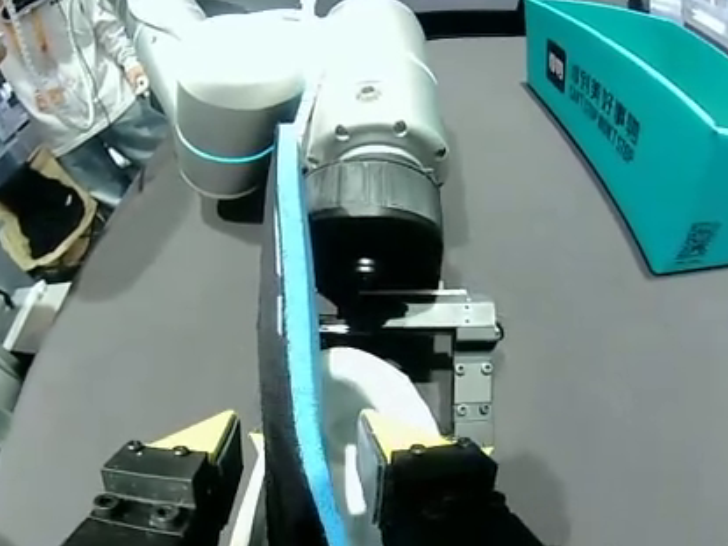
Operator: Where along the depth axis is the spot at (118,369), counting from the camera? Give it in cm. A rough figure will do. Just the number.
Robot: 27
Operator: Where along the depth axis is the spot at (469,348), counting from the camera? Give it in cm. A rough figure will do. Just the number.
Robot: 18
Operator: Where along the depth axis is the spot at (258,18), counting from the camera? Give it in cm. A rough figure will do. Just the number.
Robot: 25
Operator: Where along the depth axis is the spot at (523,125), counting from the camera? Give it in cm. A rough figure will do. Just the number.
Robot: 40
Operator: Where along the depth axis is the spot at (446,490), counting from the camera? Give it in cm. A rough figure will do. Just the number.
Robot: 7
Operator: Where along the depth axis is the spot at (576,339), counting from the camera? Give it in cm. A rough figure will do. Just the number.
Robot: 23
